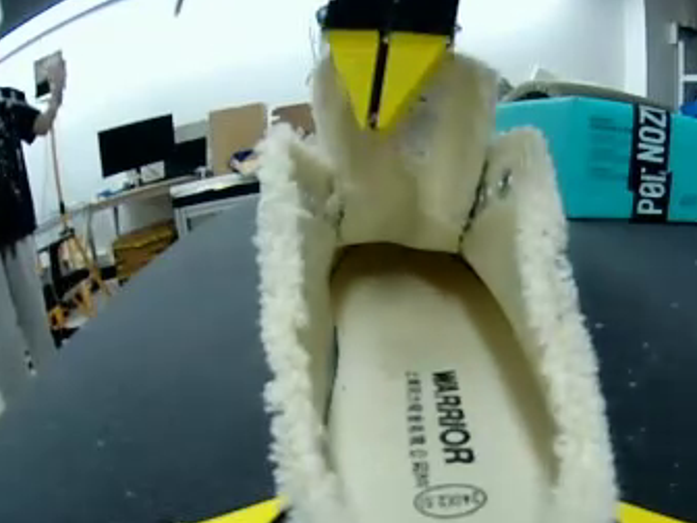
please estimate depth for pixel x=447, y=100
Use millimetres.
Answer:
152 mm
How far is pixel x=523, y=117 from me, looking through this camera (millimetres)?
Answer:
581 mm
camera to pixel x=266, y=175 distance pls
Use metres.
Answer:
0.130 m
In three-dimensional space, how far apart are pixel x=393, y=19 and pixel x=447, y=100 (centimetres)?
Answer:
3.7 cm
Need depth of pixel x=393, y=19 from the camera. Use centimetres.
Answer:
13.9 cm
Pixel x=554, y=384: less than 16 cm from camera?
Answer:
Yes
